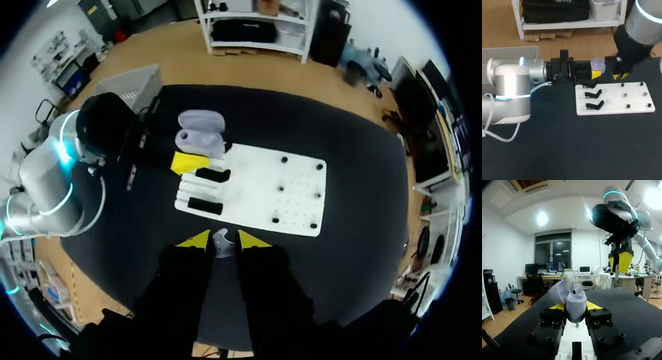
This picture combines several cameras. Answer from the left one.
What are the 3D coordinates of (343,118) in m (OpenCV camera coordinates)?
(0.309, -0.157, 0.335)

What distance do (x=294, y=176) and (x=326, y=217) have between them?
11.1cm

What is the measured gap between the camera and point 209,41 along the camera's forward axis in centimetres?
136.8

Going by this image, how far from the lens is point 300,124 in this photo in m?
0.339

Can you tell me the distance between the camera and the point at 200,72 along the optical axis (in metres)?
1.430

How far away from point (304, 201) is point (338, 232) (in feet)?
0.367

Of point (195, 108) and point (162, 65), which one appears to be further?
point (162, 65)

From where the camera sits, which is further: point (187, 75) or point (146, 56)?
point (146, 56)

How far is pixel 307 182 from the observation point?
29.6 cm

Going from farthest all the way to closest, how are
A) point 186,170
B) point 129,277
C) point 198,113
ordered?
1. point 129,277
2. point 186,170
3. point 198,113

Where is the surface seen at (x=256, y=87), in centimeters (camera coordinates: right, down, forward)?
(23.7, -81.9, 130.5)

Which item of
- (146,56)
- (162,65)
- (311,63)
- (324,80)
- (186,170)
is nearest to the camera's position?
(186,170)

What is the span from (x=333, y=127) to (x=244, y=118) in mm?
229

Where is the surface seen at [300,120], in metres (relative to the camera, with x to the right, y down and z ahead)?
(0.167, -0.133, 0.342)

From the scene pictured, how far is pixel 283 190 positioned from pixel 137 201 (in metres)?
0.317

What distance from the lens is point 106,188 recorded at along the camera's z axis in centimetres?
33.5

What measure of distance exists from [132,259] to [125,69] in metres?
2.754

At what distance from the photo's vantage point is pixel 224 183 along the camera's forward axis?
309 millimetres

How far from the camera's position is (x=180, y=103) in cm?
38.7

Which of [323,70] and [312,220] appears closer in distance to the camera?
[312,220]

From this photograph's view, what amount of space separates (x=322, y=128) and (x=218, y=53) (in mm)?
1807

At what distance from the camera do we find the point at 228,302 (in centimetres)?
24.9

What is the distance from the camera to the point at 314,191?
11.41 inches
